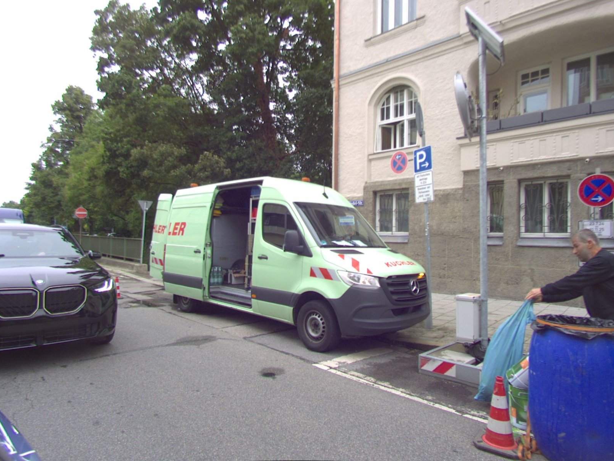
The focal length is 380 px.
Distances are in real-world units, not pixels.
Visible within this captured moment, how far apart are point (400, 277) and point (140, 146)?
64.0 ft

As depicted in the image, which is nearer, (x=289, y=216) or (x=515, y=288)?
(x=289, y=216)

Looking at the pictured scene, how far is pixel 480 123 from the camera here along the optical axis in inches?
183

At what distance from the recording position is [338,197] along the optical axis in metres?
6.69

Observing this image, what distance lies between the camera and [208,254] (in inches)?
286

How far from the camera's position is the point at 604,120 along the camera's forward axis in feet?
25.4

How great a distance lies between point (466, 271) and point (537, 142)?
10.8ft

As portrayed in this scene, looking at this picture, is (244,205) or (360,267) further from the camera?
(244,205)

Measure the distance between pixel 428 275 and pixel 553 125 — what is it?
5.30m

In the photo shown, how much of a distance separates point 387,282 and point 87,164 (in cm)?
3068

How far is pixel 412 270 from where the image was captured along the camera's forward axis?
520 cm

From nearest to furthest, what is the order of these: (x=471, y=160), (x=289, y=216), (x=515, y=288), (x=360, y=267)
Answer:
(x=360, y=267) < (x=289, y=216) < (x=515, y=288) < (x=471, y=160)

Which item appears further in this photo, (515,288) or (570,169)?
(515,288)

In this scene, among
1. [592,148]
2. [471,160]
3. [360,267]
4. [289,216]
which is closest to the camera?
[360,267]

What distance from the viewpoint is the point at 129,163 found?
66.0 ft

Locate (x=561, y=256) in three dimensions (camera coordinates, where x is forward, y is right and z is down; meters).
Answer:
(8.29, 5.43, 0.55)

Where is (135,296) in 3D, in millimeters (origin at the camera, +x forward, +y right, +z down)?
(9814, -4432, 1667)

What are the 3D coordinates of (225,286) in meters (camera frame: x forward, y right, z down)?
(7.44, -1.60, 1.06)

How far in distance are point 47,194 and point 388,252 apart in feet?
190

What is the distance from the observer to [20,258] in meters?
6.93

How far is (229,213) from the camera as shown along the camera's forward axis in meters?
7.92

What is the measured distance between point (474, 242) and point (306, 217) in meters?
5.73

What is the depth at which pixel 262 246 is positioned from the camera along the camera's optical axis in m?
6.08
